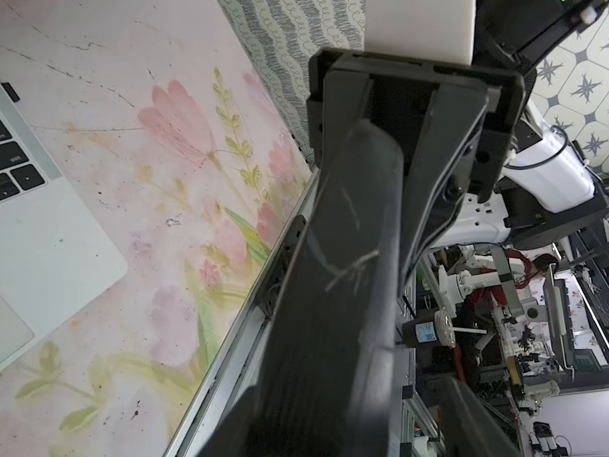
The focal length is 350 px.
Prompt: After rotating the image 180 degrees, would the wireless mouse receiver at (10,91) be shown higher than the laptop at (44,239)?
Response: no

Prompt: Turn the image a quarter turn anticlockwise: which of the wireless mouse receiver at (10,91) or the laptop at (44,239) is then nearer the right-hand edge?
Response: the laptop

